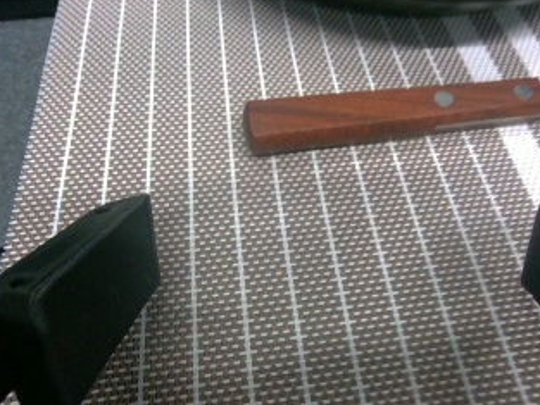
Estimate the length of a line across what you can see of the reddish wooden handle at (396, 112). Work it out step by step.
Real size ~ 1.5 cm
Opposite edges: (395, 91), (399, 137)
Size in pixels = sqrt((399 - 395)**2 + (137 - 91)**2) = 46 px
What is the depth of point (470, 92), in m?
0.123
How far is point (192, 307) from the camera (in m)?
0.097
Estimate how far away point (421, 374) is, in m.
0.090
